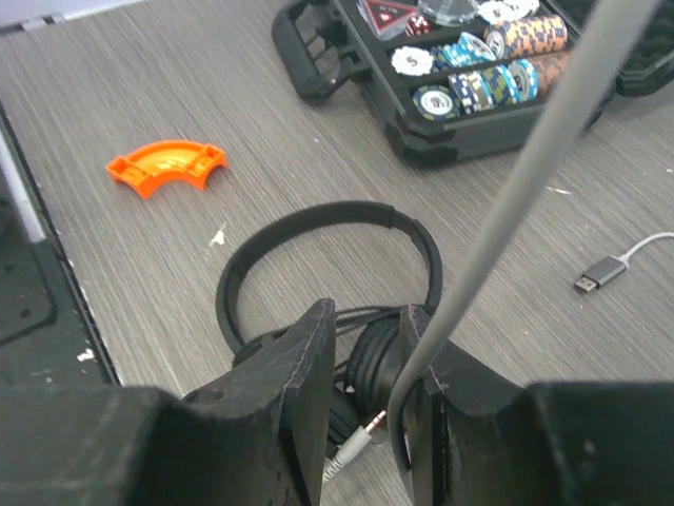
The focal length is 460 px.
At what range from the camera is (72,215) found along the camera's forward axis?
1.203ft

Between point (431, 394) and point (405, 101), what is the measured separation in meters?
0.33

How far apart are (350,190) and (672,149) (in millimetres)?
327

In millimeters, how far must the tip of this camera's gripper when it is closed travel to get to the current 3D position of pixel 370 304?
185

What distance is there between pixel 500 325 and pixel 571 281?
0.243 ft

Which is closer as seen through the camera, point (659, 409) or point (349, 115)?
point (659, 409)

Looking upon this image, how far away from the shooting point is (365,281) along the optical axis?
342mm

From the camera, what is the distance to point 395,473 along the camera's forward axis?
274 millimetres

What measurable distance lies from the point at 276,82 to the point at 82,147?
181mm

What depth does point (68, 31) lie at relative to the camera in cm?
48.3

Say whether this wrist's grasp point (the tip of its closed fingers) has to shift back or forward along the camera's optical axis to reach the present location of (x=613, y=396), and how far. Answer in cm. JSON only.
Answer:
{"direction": "back", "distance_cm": 11.7}

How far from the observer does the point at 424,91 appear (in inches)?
15.02

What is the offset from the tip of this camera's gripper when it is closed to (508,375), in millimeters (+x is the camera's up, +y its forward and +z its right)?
(-65, 157, 109)

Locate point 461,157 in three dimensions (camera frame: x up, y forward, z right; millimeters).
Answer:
(83, 393, 110)

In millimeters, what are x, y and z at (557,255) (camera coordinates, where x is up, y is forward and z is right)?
(-2, 357, 180)

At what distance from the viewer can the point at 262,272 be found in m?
0.34

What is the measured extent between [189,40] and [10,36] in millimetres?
169

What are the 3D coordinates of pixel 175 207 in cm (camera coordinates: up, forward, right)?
(3.6, 37.3, -12.7)

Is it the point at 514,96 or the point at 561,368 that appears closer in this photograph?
the point at 561,368

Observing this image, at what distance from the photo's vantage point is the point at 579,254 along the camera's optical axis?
1.175 ft

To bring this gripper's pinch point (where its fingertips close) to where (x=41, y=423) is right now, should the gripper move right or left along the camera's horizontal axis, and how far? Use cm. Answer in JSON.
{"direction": "left", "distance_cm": 3.1}

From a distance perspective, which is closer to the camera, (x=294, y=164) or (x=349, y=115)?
(x=294, y=164)

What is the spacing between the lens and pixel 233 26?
0.50m

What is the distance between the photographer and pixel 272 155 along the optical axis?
1.326ft

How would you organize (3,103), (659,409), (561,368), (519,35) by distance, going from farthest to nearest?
1. (3,103)
2. (519,35)
3. (561,368)
4. (659,409)

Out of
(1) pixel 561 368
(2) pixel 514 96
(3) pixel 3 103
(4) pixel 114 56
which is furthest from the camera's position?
(4) pixel 114 56
